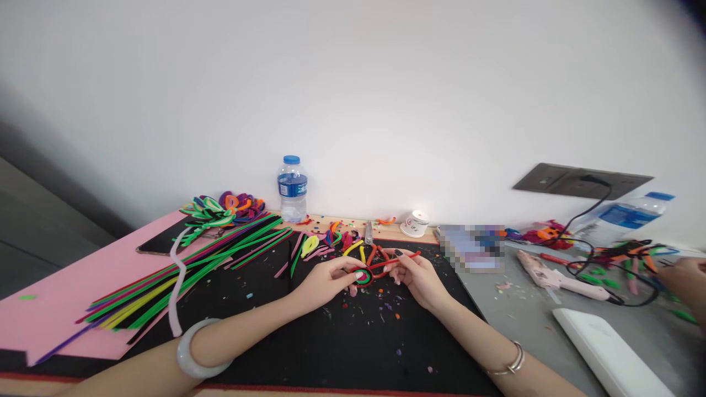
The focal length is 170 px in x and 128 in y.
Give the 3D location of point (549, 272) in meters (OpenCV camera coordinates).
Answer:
(0.422, 0.210, 0.374)

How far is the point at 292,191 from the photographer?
0.376 m

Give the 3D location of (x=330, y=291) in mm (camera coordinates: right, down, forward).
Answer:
(-34, 187, 264)

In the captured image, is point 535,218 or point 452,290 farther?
point 535,218

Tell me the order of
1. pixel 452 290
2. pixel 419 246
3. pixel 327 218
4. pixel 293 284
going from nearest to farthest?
pixel 293 284
pixel 452 290
pixel 419 246
pixel 327 218

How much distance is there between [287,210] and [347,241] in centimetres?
18.5

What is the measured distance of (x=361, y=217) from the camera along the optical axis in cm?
50.3

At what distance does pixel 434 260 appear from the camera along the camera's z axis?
16.01 inches

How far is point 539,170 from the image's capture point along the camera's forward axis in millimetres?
373

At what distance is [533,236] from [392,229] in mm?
386

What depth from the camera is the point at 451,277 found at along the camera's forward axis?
370 millimetres

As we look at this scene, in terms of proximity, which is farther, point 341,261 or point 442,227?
point 442,227

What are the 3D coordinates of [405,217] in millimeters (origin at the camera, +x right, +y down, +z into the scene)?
(153, 71, 504)

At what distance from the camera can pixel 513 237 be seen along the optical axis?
0.486 m

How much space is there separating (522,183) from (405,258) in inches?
14.31

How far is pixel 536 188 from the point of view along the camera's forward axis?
0.407 metres

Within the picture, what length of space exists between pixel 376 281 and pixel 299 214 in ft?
0.899

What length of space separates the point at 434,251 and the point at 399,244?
86 millimetres

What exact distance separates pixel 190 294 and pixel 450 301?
41.1cm

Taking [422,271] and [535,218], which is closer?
[422,271]

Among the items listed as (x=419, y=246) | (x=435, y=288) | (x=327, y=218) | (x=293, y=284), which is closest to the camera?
(x=435, y=288)

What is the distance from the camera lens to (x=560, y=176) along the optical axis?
380 millimetres

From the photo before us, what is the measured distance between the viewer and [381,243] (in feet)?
1.429
